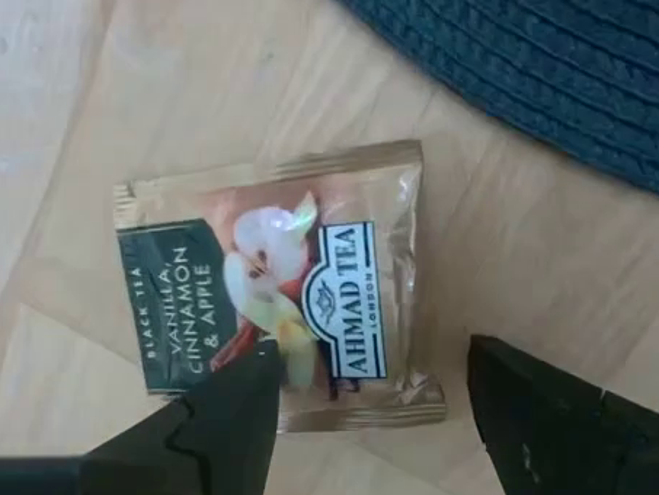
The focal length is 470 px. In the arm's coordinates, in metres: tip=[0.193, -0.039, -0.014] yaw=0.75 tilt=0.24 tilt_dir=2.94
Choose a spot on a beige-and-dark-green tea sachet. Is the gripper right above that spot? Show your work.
Beige-and-dark-green tea sachet: pixel (272, 297)
Spot straight below the gripper: (370, 348)
Gap right in the image ~ -0.020 m
Gap up in the image ~ 0.013 m
Image right, in the arm's axes = (cos(yaw), sin(yaw)) = (cos(0.75), sin(0.75)) = (0.732, 0.682)
Image up, in the arm's axes = (-sin(yaw), cos(yaw)) = (-0.682, 0.732)
Move = gap right * image right + gap up * image up = -0.020 * (0.732, 0.682) + 0.013 * (-0.682, 0.732) = (-0.024, -0.004) m
Target = tip + move = (0.193, -0.039) + (-0.024, -0.004) = (0.169, -0.043) m
Length of the move = sqrt((-0.024)**2 + (-0.004)**2) = 0.024 m
Lined up (within 0.02 m)? 0.024 >= 0.02, so no
